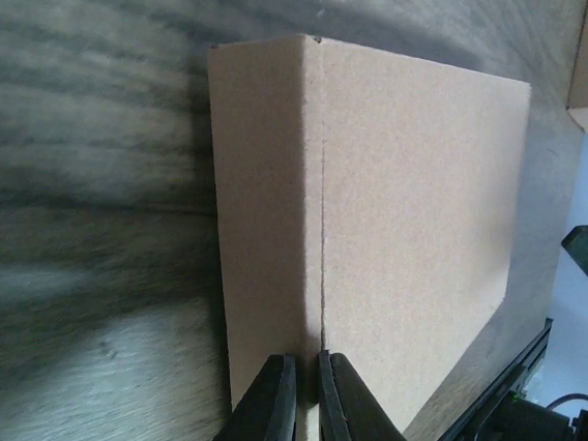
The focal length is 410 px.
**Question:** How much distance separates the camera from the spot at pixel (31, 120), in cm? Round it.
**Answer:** 8

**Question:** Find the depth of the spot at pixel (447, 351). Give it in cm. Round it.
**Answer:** 19

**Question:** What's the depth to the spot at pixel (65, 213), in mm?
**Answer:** 86

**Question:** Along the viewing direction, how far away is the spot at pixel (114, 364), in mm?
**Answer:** 100

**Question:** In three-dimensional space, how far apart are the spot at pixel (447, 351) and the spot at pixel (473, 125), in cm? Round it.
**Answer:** 10

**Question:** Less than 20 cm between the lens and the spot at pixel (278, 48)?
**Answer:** yes

